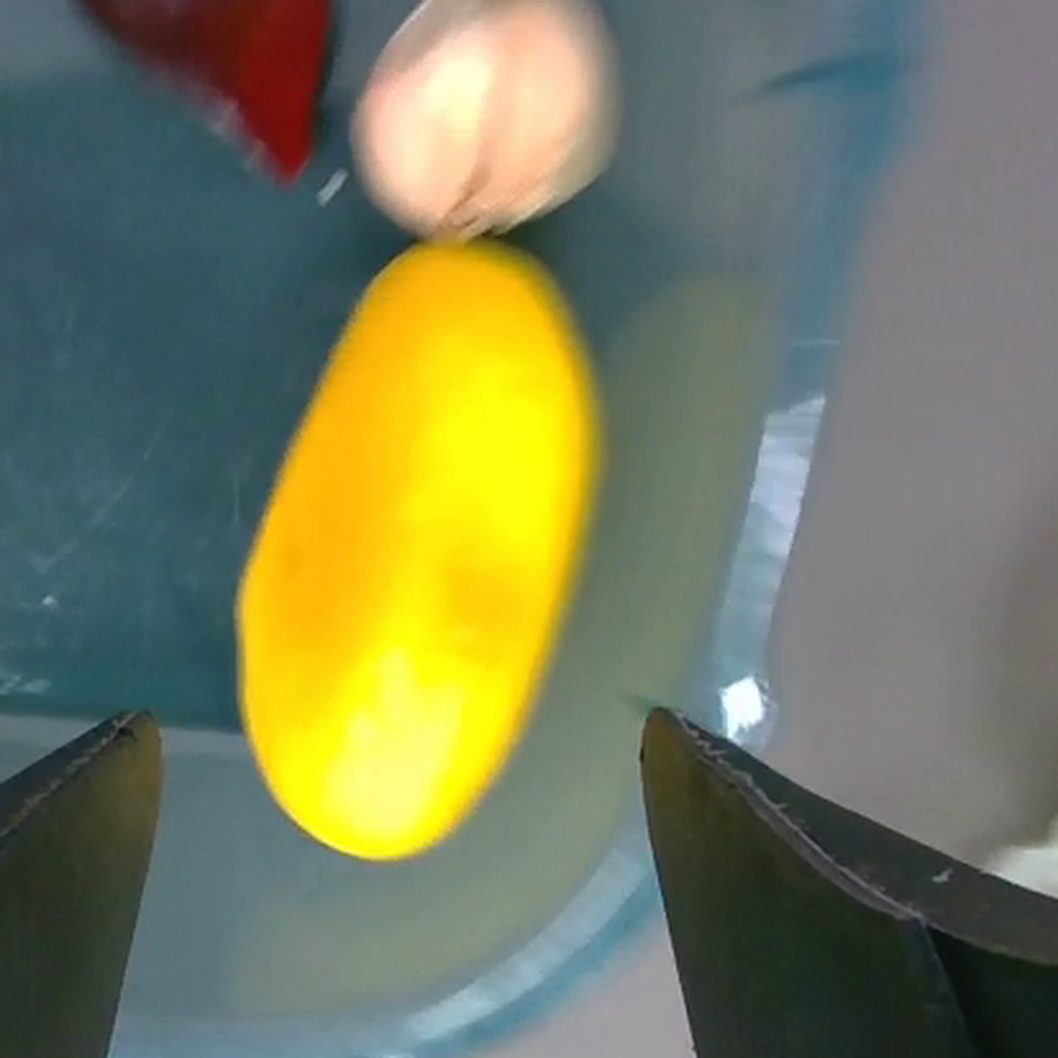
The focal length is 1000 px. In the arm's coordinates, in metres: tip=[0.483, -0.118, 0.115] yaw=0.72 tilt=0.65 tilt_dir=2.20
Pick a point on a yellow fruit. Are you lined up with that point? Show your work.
Yellow fruit: pixel (418, 539)
Spot straight below the gripper: (389, 675)
Error right in the picture ~ 0.005 m
Error up in the picture ~ 0.024 m
Picture right, in the arm's axes = (cos(yaw), sin(yaw)) = (cos(0.72), sin(0.72)) = (0.752, 0.659)
Picture up, in the arm's axes = (-sin(yaw), cos(yaw)) = (-0.659, 0.752)
Move = error right * picture right + error up * picture up = 0.005 * (0.752, 0.659) + 0.024 * (-0.659, 0.752) = (-0.012, 0.021) m
New position = tip + move = (0.483, -0.118) + (-0.012, 0.021) = (0.471, -0.097) m
Distance to move = sqrt((-0.012)**2 + 0.021**2) = 0.024 m
Lined up (within 0.02 m)? 0.024 >= 0.02, so no
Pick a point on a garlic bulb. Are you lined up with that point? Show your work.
Garlic bulb: pixel (485, 106)
Spot straight below the gripper: (389, 675)
Error right in the picture ~ 0.019 m
Error up in the picture ~ 0.100 m
Picture right, in the arm's axes = (cos(yaw), sin(yaw)) = (cos(0.72), sin(0.72)) = (0.752, 0.659)
Picture up, in the arm's axes = (-sin(yaw), cos(yaw)) = (-0.659, 0.752)
Move = error right * picture right + error up * picture up = 0.019 * (0.752, 0.659) + 0.100 * (-0.659, 0.752) = (-0.052, 0.088) m
New position = tip + move = (0.483, -0.118) + (-0.052, 0.088) = (0.431, -0.030) m
Distance to move = sqrt((-0.052)**2 + 0.088**2) = 0.102 m
Lined up (within 0.02 m)? 0.102 >= 0.02, so no
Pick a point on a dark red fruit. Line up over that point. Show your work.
Dark red fruit: pixel (229, 57)
Spot straight below the gripper: (389, 675)
Error right in the picture ~ -0.026 m
Error up in the picture ~ 0.108 m
Picture right, in the arm's axes = (cos(yaw), sin(yaw)) = (cos(0.72), sin(0.72)) = (0.752, 0.659)
Picture up, in the arm's axes = (-sin(yaw), cos(yaw)) = (-0.659, 0.752)
Move = error right * picture right + error up * picture up = -0.026 * (0.752, 0.659) + 0.108 * (-0.659, 0.752) = (-0.091, 0.064) m
New position = tip + move = (0.483, -0.118) + (-0.091, 0.064) = (0.392, -0.054) m
Distance to move = sqrt((-0.091)**2 + 0.064**2) = 0.111 m
Already lined up (within 0.02 m)? 0.111 >= 0.02, so no
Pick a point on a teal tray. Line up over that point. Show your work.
Teal tray: pixel (73, 377)
Spot straight below the gripper: (389, 675)
Error right in the picture ~ -0.068 m
Error up in the picture ~ 0.053 m
Picture right, in the arm's axes = (cos(yaw), sin(yaw)) = (cos(0.72), sin(0.72)) = (0.752, 0.659)
Picture up, in the arm's axes = (-sin(yaw), cos(yaw)) = (-0.659, 0.752)
Move = error right * picture right + error up * picture up = -0.068 * (0.752, 0.659) + 0.053 * (-0.659, 0.752) = (-0.086, -0.005) m
New position = tip + move = (0.483, -0.118) + (-0.086, -0.005) = (0.397, -0.123) m
Distance to move = sqrt((-0.086)**2 + (-0.005)**2) = 0.086 m
Already lined up (within 0.02 m)? 0.086 >= 0.02, so no
